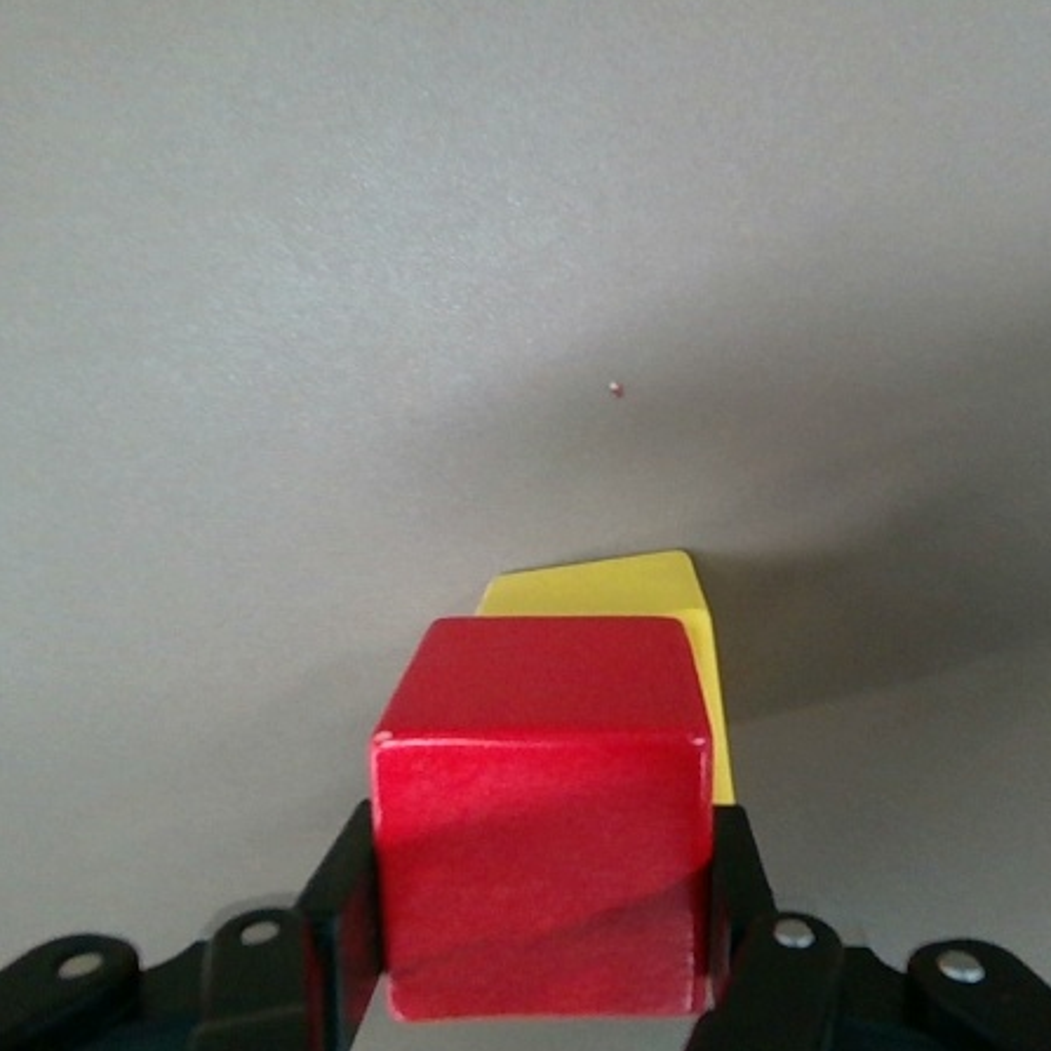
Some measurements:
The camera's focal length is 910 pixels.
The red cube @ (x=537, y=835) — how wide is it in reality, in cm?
About 5.0 centimeters
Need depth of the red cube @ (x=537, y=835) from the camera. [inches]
About 5.3 inches
